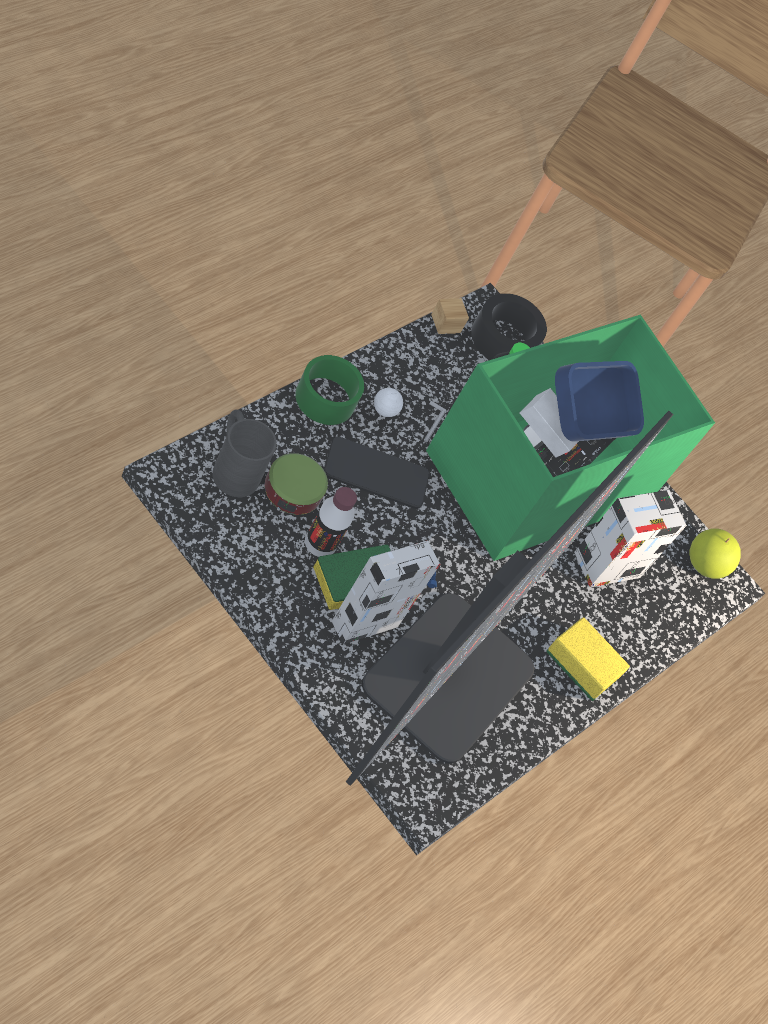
How much more distant from the viewpoint is pixel x=527, y=396 than the box seen at x=385, y=591? Answer: 0.33 m.
closer one? pixel x=572, y=510 / pixel x=503, y=803 Answer: Pixel x=572, y=510.
From the camera's point of view, is pixel x=676, y=399 or pixel x=686, y=44 farther away? Answer: Pixel x=686, y=44.
